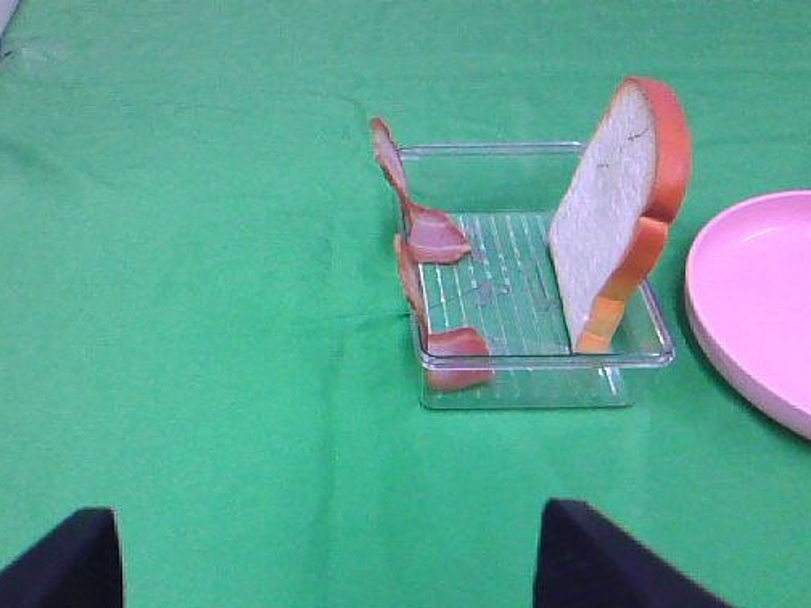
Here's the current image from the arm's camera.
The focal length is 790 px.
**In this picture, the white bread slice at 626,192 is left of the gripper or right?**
Right.

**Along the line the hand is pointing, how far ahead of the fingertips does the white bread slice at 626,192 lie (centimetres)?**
Still 31.8 cm.

